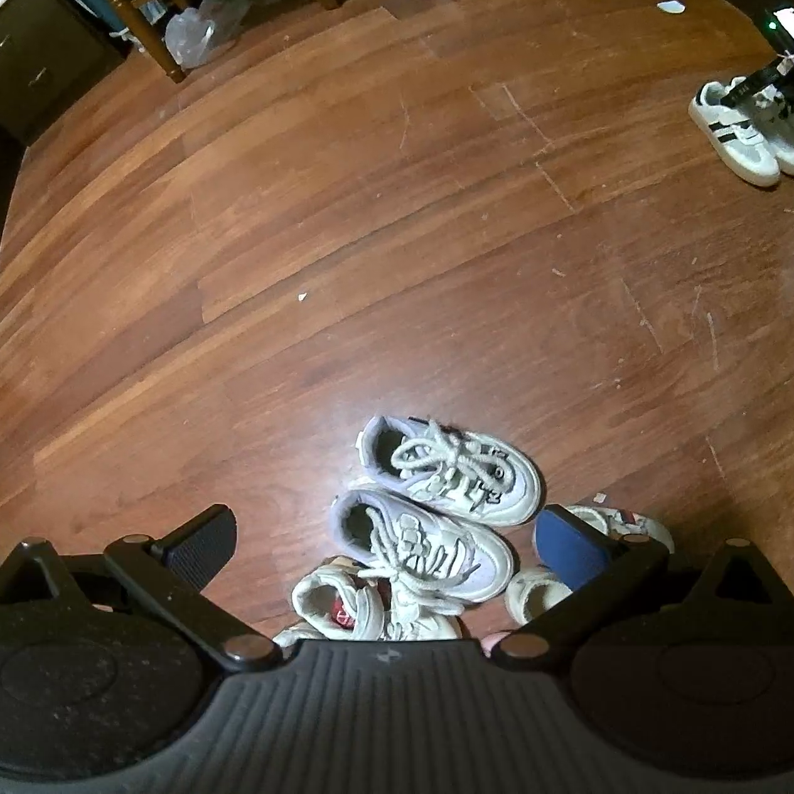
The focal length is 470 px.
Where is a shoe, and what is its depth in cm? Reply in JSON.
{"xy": [469, 475], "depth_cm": 36.9}
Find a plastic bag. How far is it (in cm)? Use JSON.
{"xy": [193, 33], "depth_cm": 76.6}
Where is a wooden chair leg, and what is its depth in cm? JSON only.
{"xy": [147, 36], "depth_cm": 66.1}
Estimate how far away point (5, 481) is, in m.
0.66
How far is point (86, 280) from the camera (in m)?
0.70
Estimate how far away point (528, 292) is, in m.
0.47
